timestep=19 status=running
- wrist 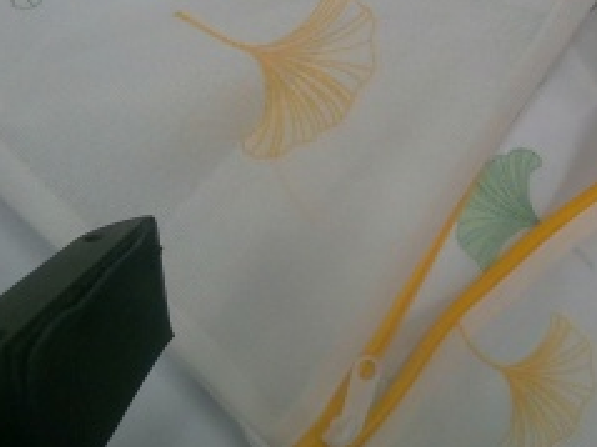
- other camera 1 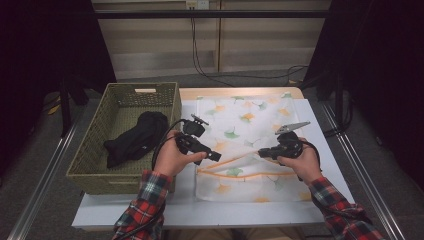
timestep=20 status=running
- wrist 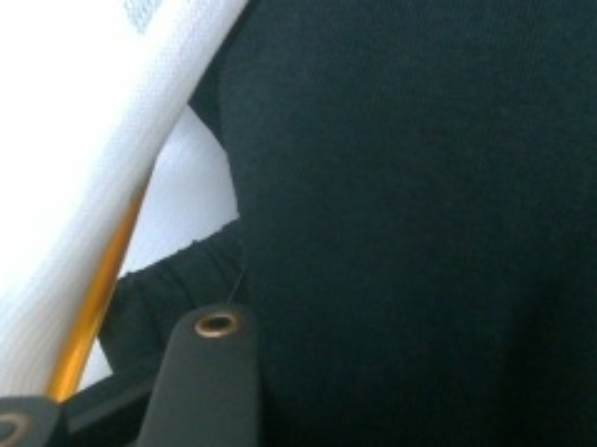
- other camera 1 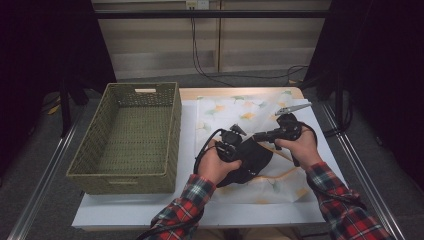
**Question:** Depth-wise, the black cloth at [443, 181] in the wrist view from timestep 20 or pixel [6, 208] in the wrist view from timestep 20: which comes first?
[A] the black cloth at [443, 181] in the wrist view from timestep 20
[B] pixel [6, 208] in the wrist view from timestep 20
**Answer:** [A] the black cloth at [443, 181] in the wrist view from timestep 20

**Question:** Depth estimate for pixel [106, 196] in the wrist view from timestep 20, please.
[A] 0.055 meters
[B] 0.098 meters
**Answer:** [B] 0.098 meters

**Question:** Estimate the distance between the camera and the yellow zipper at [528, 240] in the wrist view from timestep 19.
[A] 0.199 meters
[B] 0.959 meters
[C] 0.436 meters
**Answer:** [A] 0.199 meters

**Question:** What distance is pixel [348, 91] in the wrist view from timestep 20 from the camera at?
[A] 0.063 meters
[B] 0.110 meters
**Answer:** [A] 0.063 meters

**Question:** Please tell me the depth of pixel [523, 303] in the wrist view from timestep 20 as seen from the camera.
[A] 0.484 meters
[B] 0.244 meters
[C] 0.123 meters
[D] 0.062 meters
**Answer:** [D] 0.062 meters

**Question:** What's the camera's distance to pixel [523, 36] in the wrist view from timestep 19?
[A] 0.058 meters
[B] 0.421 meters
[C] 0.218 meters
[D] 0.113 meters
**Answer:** [C] 0.218 meters

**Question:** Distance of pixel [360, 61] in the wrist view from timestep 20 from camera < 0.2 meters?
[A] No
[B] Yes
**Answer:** [B] Yes

